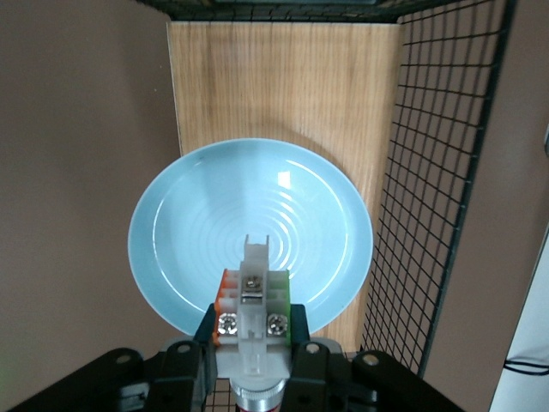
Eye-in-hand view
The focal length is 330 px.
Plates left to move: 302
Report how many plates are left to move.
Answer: There are 302 plates left to move.
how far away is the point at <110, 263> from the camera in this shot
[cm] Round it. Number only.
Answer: 45
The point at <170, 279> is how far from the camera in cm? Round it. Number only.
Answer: 27
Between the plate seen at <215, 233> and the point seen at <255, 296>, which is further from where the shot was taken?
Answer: plate
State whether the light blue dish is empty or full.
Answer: empty
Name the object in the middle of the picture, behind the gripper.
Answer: a light blue plate
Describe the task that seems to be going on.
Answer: The gripper seems to be picking up or placing a light blue plate at a black wire rack.
